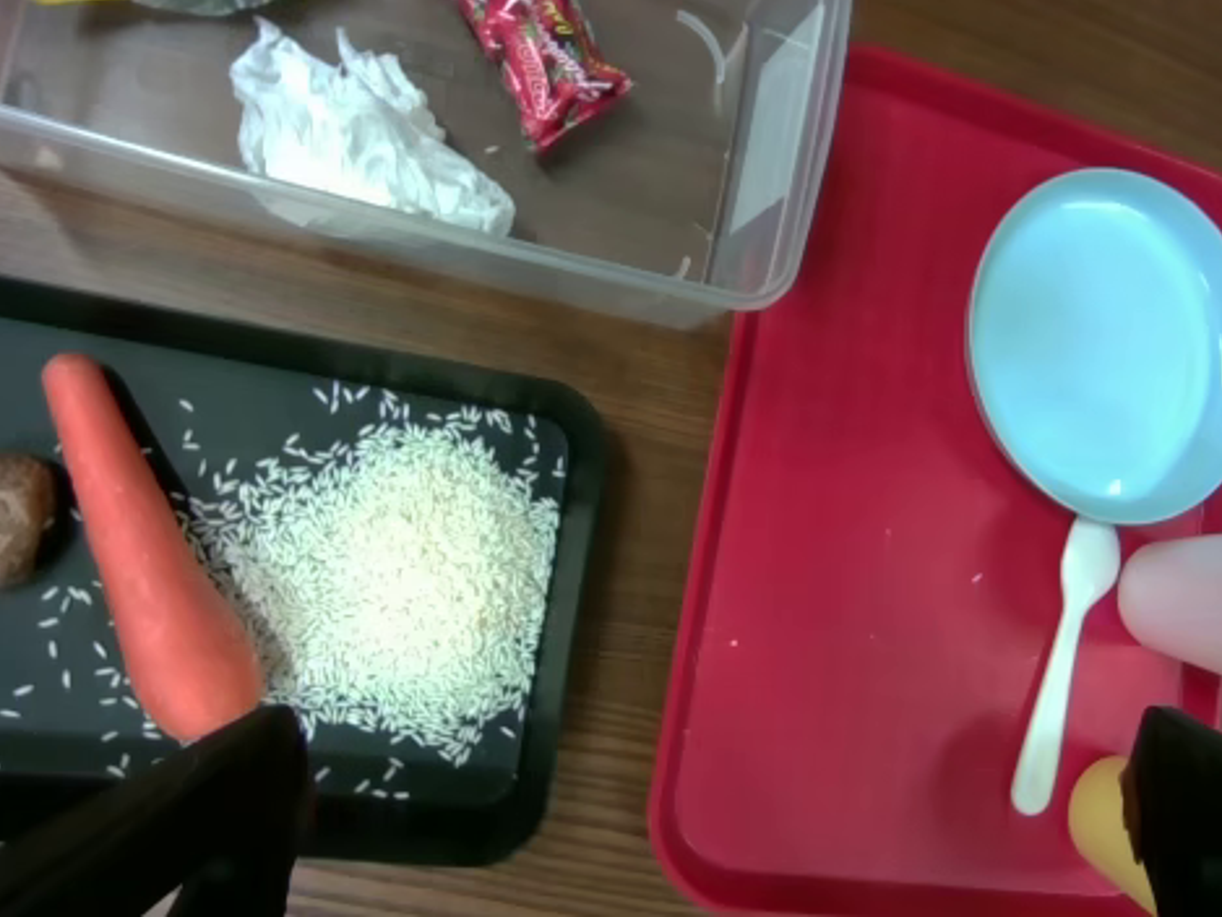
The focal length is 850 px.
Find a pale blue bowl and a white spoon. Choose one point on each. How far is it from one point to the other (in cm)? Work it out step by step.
Pale blue bowl: at (1116, 329), depth ≈ 45.2 cm
White spoon: at (1093, 543), depth ≈ 43.5 cm
Difference in the image plane ≈ 11.5 cm
Depth difference = 45.2 - 43.5 = 1.7 cm
Straight-line distance = √(difference in the image plane² + depth difference²) = √(11.5² + 1.7²) = 11.6 cm
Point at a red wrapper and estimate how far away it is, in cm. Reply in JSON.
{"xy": [525, 16], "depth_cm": 35.0}
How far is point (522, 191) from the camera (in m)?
0.373
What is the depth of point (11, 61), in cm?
32.0
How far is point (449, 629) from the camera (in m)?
0.348
